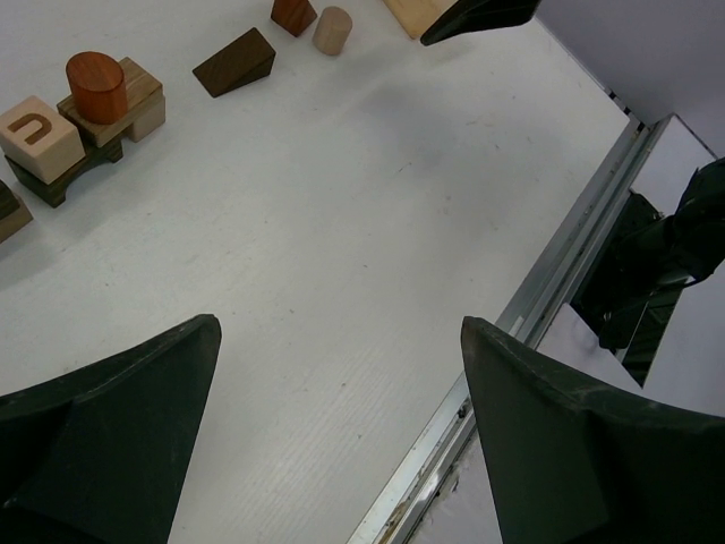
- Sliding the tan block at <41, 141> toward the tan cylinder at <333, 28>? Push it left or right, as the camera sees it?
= right
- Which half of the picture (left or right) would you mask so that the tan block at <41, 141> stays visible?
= right
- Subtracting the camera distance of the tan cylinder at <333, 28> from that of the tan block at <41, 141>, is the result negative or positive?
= negative
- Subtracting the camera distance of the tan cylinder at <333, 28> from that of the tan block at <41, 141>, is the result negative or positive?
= negative
